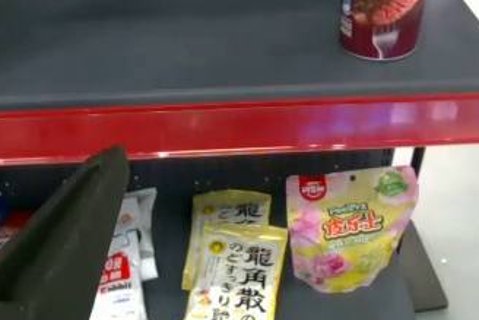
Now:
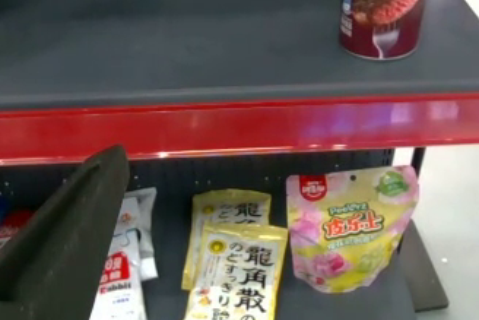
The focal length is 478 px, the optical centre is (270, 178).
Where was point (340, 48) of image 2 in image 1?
[340, 49]
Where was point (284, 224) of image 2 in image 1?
[283, 224]
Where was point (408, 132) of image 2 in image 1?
[407, 132]
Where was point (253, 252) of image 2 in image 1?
[253, 252]
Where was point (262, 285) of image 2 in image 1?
[262, 285]
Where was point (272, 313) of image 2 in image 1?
[272, 313]
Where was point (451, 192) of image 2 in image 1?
[451, 192]
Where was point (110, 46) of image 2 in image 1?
[111, 46]
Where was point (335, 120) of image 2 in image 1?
[334, 120]
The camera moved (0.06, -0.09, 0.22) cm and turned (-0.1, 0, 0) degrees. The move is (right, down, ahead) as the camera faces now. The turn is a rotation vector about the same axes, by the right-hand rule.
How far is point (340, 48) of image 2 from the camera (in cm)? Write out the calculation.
Match in image 1: (340, 49)
Lens distortion: small
Without the rotation = (340, 49) rotated by (0.1, 0, 0) degrees = (340, 48)
Shift in x = 340 - 340 = 0 px, too small to triangulate
Estimated depth ≈ 40.0 cm
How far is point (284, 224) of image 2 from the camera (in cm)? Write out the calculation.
Match in image 1: (283, 224)
Lens distortion: small
Without the rotation = (283, 224) rotated by (0.1, 0, 0) degrees = (283, 223)
Shift in x = 283 - 284 = -1 px, too small to triangulate
Estimated depth ≈ 81.2 cm
